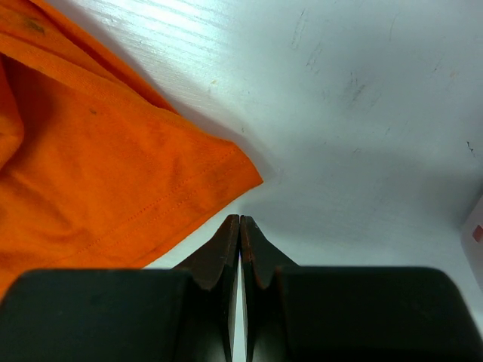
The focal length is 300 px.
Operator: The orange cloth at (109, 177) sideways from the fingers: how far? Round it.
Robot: left by 6 cm
